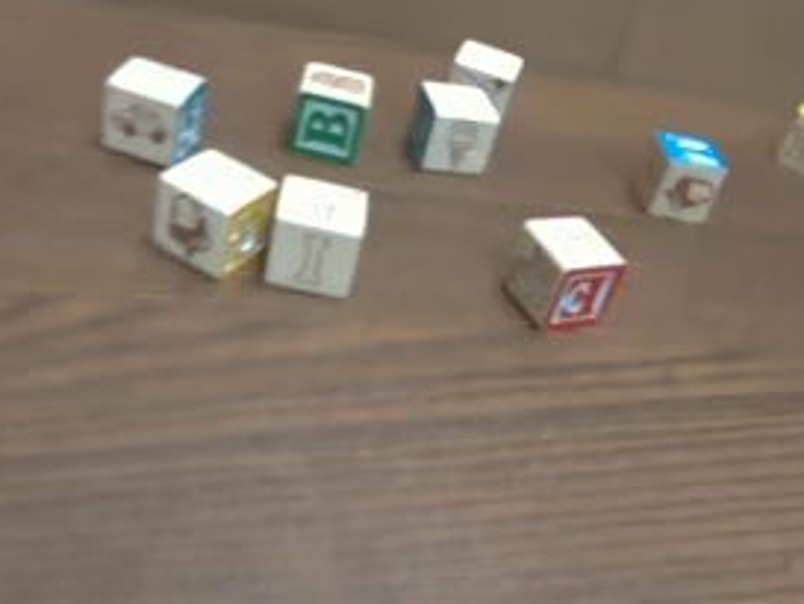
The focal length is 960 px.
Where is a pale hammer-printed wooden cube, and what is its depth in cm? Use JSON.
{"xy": [213, 192], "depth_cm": 32.8}
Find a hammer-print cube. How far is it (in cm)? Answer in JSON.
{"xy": [154, 92], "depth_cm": 36.8}
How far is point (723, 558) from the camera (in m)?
0.294
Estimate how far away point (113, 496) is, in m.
0.257
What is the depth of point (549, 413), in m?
0.328
